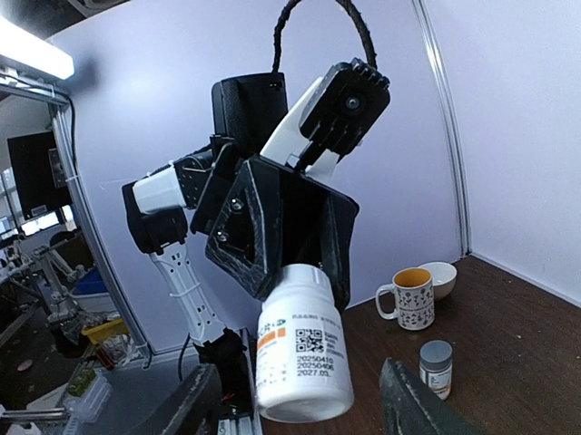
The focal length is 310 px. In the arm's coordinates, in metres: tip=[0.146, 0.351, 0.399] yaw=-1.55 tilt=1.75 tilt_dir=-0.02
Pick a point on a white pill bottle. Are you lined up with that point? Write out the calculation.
White pill bottle: pixel (303, 378)
Where the gripper would land if it went straight down: (299, 379)
Error right in the image ≈ 0.003 m
Error up in the image ≈ -0.007 m
Image right, in the arm's axes = (cos(yaw), sin(yaw)) = (cos(-1.55), sin(-1.55)) = (0.021, -1.000)
Image up, in the arm's axes = (-sin(yaw), cos(yaw)) = (1.000, 0.021)
Move = error right · image right + error up · image up = 0.003 · (0.021, -1.000) + (-0.007) · (1.000, 0.021) = (-0.007, -0.003) m
New position = tip + move = (0.146, 0.351) + (-0.007, -0.003) = (0.139, 0.348) m
Length of the move = √((-0.007)² + (-0.003)²) = 0.008 m
Lined up (within 0.02 m)? 0.008 < 0.02, so yes
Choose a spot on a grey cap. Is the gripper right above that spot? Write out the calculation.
Grey cap: pixel (434, 352)
Where the gripper would land if it went straight down: (299, 379)
Error right in the image ≈ 0.148 m
Error up in the image ≈ 0.275 m
Image right, in the arm's axes = (cos(yaw), sin(yaw)) = (cos(-1.55), sin(-1.55)) = (0.021, -1.000)
Image up, in the arm's axes = (-sin(yaw), cos(yaw)) = (1.000, 0.021)
Move = error right · image right + error up · image up = 0.148 · (0.021, -1.000) + 0.275 · (1.000, 0.021) = (0.278, -0.142) m
New position = tip + move = (0.146, 0.351) + (0.278, -0.142) = (0.424, 0.209) m
Length of the move = √(0.278² + (-0.142)²) = 0.312 m
Lined up (within 0.02 m)? 0.312 ≥ 0.02, so no
